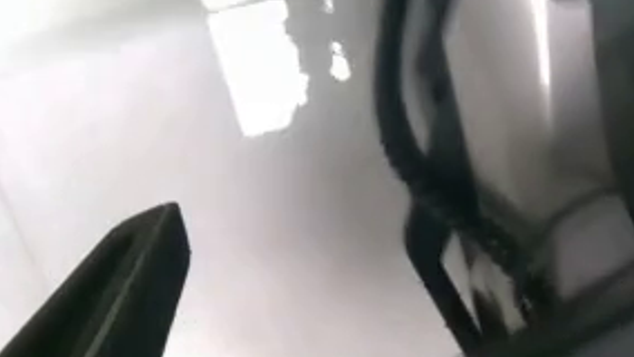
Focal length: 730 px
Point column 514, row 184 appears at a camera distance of 45.0 centimeters.
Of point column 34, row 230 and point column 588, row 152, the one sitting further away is point column 34, row 230.
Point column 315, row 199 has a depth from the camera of 65.7 centimeters.
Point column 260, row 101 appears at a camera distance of 63.4 centimeters.
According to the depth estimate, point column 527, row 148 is 44.1 centimeters from the camera.
